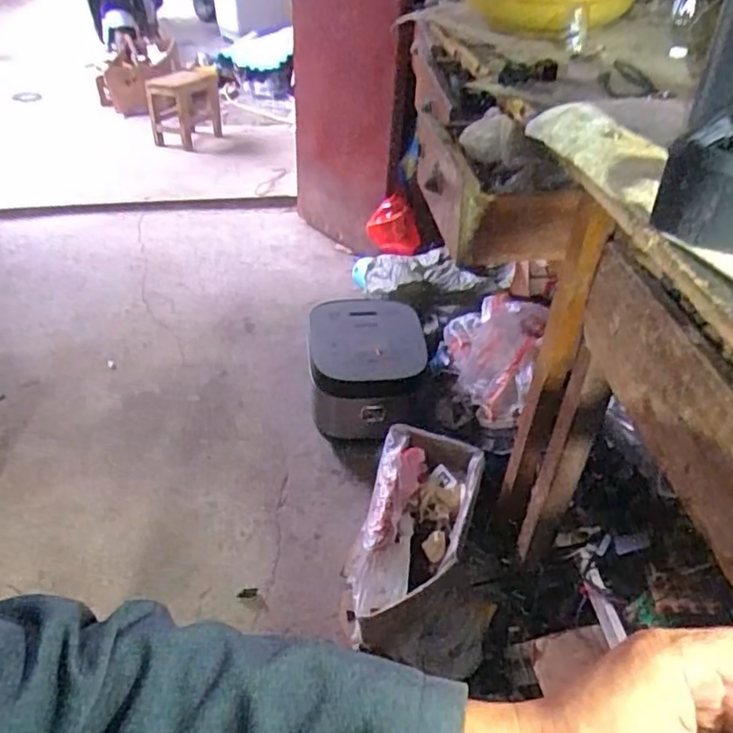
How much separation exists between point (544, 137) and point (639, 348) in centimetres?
28.0

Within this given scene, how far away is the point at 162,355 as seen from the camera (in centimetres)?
159.8

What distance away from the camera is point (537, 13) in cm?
108.1

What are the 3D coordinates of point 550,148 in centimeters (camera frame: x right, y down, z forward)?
(21.2, -25.2, 72.2)

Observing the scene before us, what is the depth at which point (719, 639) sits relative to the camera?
27.9 cm

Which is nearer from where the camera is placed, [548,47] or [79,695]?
[79,695]

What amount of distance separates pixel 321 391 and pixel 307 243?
85.8 centimetres

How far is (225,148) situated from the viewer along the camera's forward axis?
2681mm

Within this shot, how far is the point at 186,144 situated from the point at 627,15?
1.880 meters

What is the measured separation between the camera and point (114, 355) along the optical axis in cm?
161.6

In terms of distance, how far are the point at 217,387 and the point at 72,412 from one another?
0.327 metres

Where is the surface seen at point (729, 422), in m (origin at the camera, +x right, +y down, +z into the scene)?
(0.296, 0.046, 0.510)

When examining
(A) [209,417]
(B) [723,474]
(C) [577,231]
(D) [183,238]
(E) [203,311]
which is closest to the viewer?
(B) [723,474]

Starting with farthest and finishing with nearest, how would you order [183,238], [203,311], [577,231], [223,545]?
[183,238], [203,311], [223,545], [577,231]

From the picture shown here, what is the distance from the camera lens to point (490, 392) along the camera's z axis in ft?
4.235

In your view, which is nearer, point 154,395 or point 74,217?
point 154,395

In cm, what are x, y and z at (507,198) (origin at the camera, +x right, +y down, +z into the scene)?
(18.4, -22.0, 81.8)

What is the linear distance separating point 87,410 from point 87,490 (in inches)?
9.00

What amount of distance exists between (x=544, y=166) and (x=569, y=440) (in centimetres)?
38.8

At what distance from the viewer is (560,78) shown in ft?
3.038

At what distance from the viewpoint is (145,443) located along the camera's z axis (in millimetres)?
1397

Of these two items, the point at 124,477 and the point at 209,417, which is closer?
the point at 124,477

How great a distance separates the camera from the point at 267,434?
1398 mm
